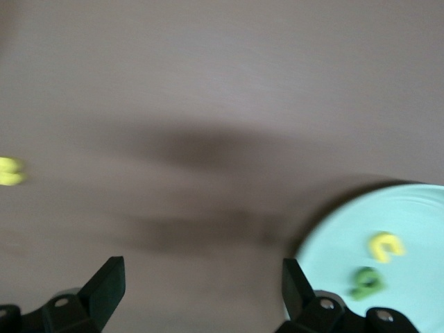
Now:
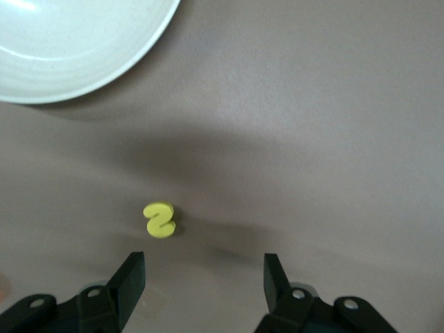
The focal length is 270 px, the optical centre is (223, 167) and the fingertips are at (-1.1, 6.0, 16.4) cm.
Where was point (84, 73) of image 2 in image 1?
out of view
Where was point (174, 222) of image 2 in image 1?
[23, 173]
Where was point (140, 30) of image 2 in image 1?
out of view
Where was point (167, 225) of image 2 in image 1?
[14, 175]
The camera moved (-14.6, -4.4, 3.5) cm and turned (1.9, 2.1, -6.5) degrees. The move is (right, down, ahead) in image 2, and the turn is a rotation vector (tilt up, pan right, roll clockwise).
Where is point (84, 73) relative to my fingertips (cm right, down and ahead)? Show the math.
Same point in image 1: out of view, so can't triangulate
Estimated depth ≈ 16.9 cm
Right of the camera ≈ -8.8 cm
Down from the camera ≈ -6.0 cm
Offset = (right, down, depth) - fingertips = (-8.8, -6.0, 16.9) - (-1.1, 6.0, 16.4) = (-7.7, -12.0, 0.5) cm
Would closing now pinch that exact spot? no
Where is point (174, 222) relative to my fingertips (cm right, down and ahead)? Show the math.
Same point in image 1: (23, 173)
Lens distortion: small
With the camera's turn undone = (23, 173) rotated by (-1.9, -2.1, 6.5) degrees = (7, 158)
Parallax in x = 7 - 174 = -167 px
Pixels from centre = 7 - 223 = -216 px
Depth = (focal length * move right - pixels from centre * move ahead) / parallax = (270 * (-14.6) - (-216) * 3.5) / (-167) = (-3942 - (-756)) / (-167) = -3186 / (-167) = 19.1 cm
Right of the camera = (x - centre x) * depth / focal length = (174 - 223) * 19.1 / 270 = -3.5 cm
Down from the camera = (y - centre y) * depth / focal length = (222 - 167) * 19.1 / 270 = 3.9 cm
Offset = (right, down, depth) - fingertips = (-3.5, 3.9, 19.1) - (-1.1, 6.0, 16.4) = (-2.4, -2.1, 2.7) cm
Would closing now pinch that exact spot? no
